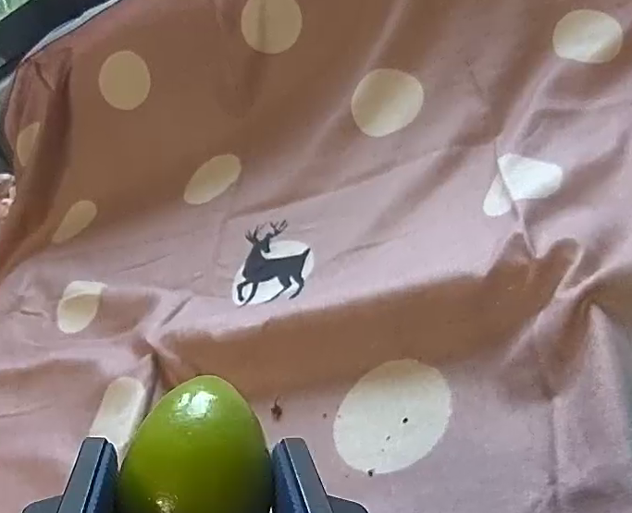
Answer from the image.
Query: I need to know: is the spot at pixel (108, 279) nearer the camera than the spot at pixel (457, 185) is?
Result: No
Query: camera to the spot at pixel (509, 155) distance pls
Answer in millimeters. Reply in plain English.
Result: From where the picture was taken, the spot at pixel (509, 155) is about 397 mm away.
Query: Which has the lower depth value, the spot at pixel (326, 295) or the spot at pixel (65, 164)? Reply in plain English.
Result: The nearer to the camera, of the spot at pixel (326, 295) and the spot at pixel (65, 164), is the spot at pixel (326, 295).
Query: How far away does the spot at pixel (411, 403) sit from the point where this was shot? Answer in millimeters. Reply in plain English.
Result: The distance between the lens and the spot at pixel (411, 403) is 307 mm.
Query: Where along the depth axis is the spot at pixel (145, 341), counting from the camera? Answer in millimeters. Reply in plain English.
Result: The camera depth at the spot at pixel (145, 341) is 382 mm.
